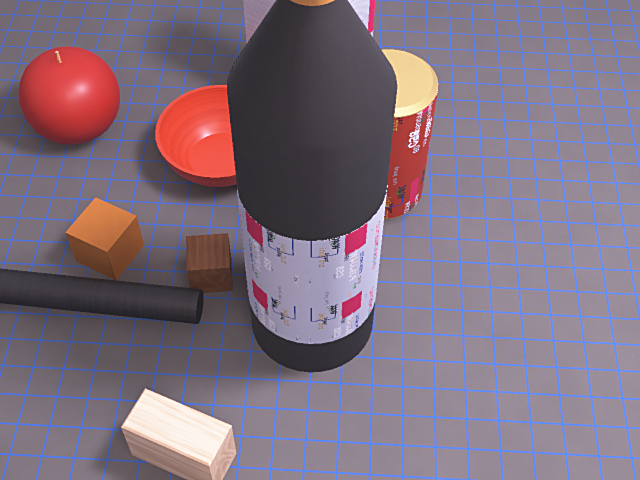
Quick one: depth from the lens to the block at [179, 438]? approx. 552 mm
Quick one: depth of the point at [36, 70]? approx. 705 mm
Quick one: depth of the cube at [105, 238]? approx. 651 mm
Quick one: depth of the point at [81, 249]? approx. 663 mm
